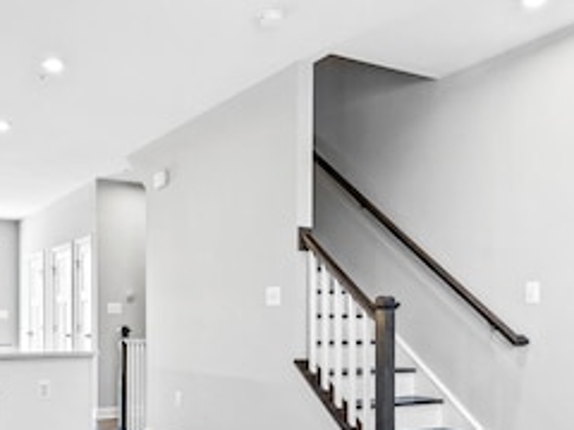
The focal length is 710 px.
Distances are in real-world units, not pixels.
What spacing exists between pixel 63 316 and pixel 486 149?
6.20 metres

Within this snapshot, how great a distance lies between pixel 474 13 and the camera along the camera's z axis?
159 inches

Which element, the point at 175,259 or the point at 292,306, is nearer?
the point at 292,306

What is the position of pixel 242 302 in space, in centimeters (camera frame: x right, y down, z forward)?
(-33, 64, 502)

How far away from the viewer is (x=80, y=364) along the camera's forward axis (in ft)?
14.4

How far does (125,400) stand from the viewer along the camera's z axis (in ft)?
22.6

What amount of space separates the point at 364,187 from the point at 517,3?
2000mm

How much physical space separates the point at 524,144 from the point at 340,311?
4.85ft

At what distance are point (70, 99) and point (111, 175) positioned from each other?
2663mm

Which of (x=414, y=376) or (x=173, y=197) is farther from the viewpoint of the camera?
(x=173, y=197)

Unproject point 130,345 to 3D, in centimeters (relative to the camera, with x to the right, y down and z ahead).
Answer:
(-162, 135, 703)

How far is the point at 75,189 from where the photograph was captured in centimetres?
850

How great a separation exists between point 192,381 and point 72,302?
3704 mm

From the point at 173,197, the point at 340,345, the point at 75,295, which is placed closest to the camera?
the point at 340,345

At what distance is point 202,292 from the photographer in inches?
218

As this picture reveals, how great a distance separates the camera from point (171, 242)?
19.9 ft

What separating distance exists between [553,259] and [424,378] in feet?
3.97

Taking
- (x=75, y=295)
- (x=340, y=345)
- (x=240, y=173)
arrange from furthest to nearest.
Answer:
(x=75, y=295) > (x=240, y=173) > (x=340, y=345)

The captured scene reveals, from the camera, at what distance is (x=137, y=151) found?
6.71 metres

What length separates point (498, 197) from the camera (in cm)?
454

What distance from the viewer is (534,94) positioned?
4.41 metres

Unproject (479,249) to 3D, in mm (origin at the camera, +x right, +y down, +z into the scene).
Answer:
(1213, 247, 4610)
